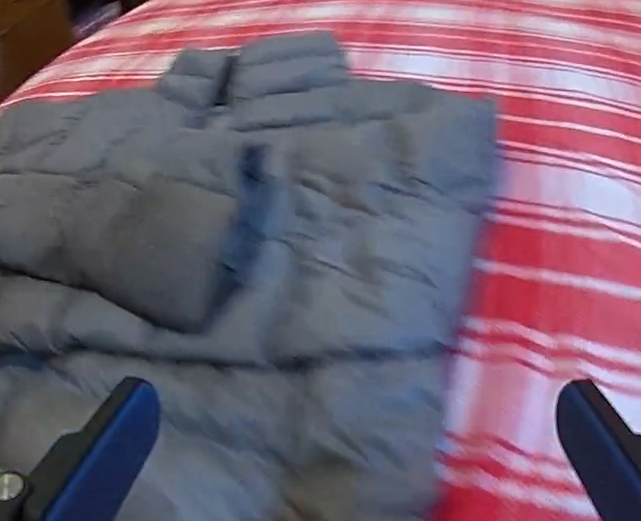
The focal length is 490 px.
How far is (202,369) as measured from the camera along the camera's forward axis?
0.21 meters

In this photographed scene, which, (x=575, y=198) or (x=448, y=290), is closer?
(x=448, y=290)

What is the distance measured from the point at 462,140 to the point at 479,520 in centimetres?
20.8

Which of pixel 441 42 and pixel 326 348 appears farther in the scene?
pixel 441 42

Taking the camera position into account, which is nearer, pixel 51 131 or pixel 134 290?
pixel 134 290

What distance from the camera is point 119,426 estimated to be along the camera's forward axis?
0.295 feet

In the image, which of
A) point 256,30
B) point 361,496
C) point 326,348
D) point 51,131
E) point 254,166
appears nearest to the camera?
point 361,496

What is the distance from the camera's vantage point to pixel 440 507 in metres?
0.17

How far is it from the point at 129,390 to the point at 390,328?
0.415ft

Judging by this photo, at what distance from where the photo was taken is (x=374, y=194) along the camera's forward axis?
0.850 feet

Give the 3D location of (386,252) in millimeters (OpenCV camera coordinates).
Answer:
(32, -4, 232)

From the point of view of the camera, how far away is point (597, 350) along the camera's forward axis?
0.672ft

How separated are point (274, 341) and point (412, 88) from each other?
231 millimetres

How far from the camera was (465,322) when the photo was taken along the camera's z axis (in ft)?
0.76

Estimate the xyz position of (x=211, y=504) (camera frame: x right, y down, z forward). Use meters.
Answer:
(-0.041, 0.091, 0.163)

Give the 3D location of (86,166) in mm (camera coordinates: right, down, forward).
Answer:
(-186, -73, 352)

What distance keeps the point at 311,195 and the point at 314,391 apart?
0.11 m

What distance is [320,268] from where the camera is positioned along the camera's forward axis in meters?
0.23

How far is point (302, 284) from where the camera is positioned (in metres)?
0.22

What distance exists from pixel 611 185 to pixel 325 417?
240 mm

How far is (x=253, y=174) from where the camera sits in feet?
0.88

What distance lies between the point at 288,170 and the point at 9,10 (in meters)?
1.65

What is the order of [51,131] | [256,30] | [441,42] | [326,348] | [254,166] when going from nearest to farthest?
[326,348] → [254,166] → [51,131] → [441,42] → [256,30]
